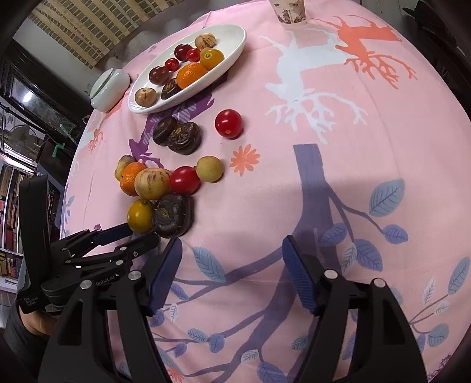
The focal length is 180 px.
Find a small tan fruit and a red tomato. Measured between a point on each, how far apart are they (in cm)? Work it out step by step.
Small tan fruit: at (151, 182), depth ≈ 17.3 cm
Red tomato: at (185, 181), depth ≈ 17.7 cm
Difference across the image ≈ 3.7 cm
Depth difference = 17.7 - 17.3 = 0.4 cm
Distance = √(difference across the image² + depth difference²) = √(3.7² + 0.4²) = 3.7 cm
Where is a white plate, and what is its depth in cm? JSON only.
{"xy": [229, 36], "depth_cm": 25.3}
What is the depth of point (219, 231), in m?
0.169
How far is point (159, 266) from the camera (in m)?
0.082
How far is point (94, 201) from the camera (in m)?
0.287
